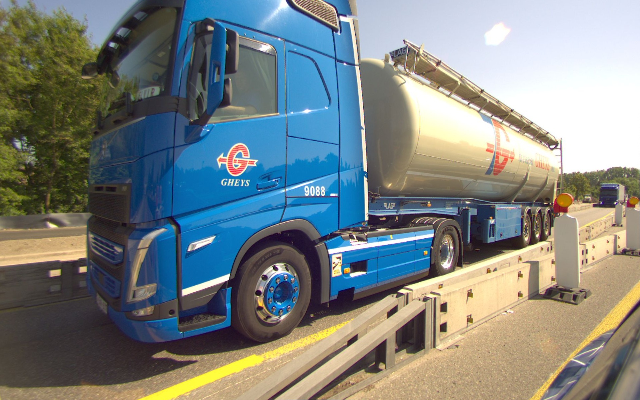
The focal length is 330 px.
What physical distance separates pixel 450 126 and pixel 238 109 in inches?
169

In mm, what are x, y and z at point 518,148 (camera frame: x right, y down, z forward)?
(5402, -1215, 8804)

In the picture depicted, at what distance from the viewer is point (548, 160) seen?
11.3 m

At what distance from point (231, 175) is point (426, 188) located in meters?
4.37

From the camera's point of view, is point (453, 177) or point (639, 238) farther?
point (639, 238)

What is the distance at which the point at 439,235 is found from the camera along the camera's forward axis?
5705 mm

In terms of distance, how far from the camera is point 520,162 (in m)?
8.48

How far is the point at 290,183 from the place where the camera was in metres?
3.38

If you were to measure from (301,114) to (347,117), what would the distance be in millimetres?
755

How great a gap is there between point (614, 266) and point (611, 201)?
214 ft

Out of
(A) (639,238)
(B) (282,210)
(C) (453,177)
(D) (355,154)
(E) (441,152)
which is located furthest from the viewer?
(A) (639,238)

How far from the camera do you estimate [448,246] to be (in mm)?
6596

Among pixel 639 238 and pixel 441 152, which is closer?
pixel 441 152

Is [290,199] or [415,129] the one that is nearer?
[290,199]

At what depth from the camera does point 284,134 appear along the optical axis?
3.35 metres

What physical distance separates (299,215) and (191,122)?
4.49ft

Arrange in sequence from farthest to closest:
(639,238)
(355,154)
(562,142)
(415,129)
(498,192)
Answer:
(562,142), (639,238), (498,192), (415,129), (355,154)

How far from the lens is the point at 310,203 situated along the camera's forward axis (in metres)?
3.62

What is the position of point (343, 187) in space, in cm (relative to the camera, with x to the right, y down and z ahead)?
(34, -10, 398)

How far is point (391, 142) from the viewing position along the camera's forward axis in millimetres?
5348

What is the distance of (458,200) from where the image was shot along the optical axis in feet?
24.9

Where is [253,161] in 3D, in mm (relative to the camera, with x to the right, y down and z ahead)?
(-609, -328, 3236)

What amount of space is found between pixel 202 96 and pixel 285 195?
3.90 feet
